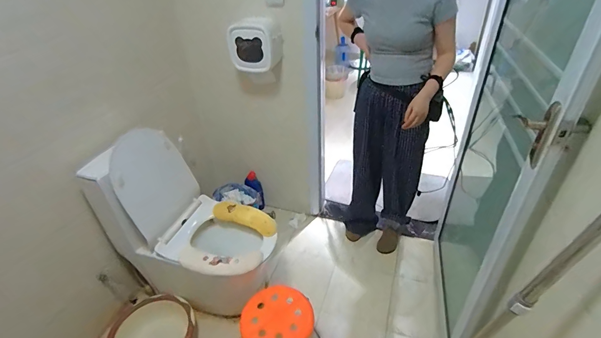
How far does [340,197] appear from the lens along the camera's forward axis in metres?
2.118

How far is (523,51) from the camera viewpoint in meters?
1.234

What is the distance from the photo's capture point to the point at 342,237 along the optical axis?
1.892 meters

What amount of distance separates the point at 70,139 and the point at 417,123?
1.286m

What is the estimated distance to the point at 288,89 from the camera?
5.849 ft

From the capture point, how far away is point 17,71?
1.025m

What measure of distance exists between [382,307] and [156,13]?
1.703 meters

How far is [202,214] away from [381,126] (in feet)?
3.015

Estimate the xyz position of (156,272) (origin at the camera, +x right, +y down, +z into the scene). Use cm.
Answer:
(-66.6, 48.1, 151.3)

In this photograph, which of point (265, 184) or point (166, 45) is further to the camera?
point (265, 184)

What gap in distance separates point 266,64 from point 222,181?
73.7 centimetres

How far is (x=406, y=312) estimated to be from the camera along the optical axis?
1464 mm

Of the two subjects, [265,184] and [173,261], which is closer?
[173,261]

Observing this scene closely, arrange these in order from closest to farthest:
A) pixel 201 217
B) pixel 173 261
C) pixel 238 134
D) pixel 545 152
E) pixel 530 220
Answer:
pixel 545 152 < pixel 530 220 < pixel 173 261 < pixel 201 217 < pixel 238 134

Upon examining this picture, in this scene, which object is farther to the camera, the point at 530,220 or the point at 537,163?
the point at 530,220

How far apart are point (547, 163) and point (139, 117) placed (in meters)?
1.602

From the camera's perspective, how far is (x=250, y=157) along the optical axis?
6.311 feet

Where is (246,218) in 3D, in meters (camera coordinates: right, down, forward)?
(-0.240, 0.220, 1.450)

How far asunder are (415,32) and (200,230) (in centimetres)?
118.8

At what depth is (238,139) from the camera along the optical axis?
1879 mm

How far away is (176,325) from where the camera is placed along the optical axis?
4.435 ft

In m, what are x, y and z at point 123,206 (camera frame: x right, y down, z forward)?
(-0.761, 0.160, 1.402)

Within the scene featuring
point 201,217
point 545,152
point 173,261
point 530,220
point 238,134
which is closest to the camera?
point 545,152
